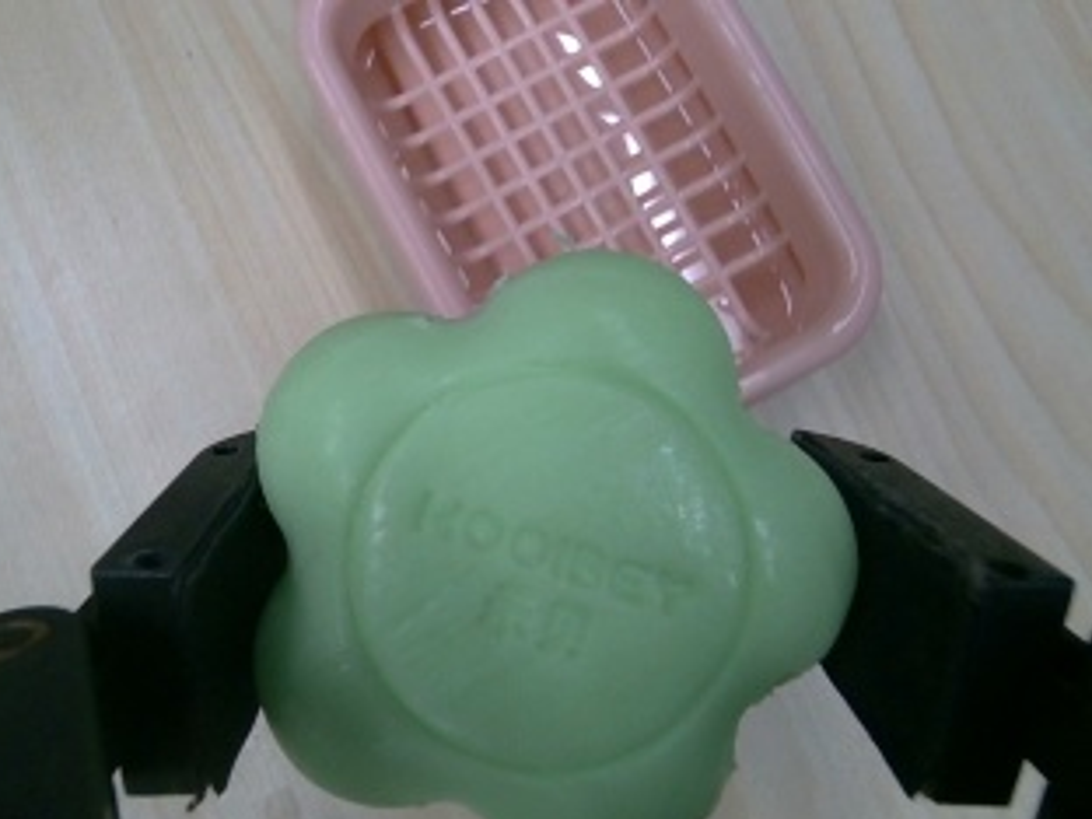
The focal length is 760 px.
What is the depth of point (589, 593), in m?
0.068
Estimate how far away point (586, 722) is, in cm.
6.8
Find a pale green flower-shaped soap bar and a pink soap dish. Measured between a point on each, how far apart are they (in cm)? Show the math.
Pale green flower-shaped soap bar: at (568, 582), depth ~ 6.8 cm
Pink soap dish: at (558, 124), depth ~ 17.1 cm
Offset across the image ~ 8.2 cm
Depth offset = 17.1 - 6.8 = 10.3 cm
Straight-line distance = sqrt(offset across the image**2 + depth offset**2) = sqrt(8.2**2 + 10.3**2) = 13.2 cm
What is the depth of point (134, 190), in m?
0.188
